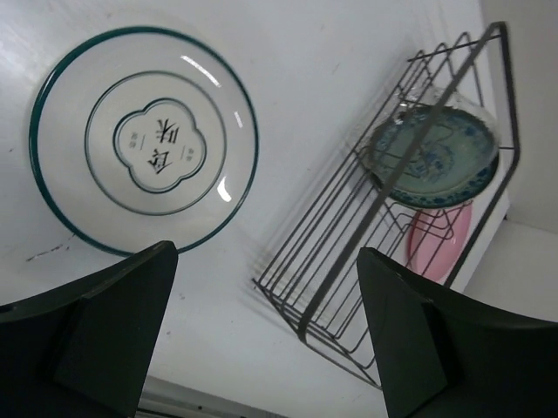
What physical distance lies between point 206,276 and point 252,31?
238mm

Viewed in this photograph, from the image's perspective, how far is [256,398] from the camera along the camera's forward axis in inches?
17.97

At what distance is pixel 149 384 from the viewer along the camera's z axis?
1.125 ft

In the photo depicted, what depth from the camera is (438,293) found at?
0.292 ft

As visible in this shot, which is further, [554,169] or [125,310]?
[554,169]

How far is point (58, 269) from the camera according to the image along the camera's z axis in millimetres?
260

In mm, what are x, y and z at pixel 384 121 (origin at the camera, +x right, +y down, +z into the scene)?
(139, -120, 450)

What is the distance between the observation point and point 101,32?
0.771 feet

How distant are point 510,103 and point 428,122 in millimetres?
205

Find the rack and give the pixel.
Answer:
(475,205)

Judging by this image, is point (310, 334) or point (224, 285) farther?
point (310, 334)

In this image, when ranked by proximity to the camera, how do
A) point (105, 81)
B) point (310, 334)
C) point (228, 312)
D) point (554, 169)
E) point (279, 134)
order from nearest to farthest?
1. point (105, 81)
2. point (279, 134)
3. point (228, 312)
4. point (310, 334)
5. point (554, 169)

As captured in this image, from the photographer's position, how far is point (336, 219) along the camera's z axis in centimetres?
45.3

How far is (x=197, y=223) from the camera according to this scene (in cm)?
32.2

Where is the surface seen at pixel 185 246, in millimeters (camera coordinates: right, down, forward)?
(-88, 33, 320)

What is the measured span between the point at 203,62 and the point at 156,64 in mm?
39

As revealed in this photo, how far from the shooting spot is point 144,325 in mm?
116

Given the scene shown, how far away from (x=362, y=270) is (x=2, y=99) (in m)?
0.239
